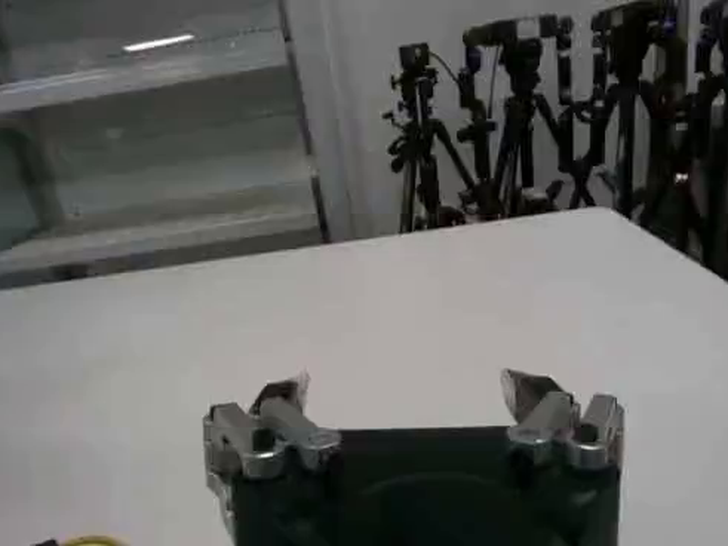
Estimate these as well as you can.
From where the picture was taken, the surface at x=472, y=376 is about thirty-six centimetres away.
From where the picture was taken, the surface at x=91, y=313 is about sixty-two centimetres away.
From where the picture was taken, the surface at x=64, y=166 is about one hundred fifty-six centimetres away.
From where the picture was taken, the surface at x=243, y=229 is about one hundred nineteen centimetres away.
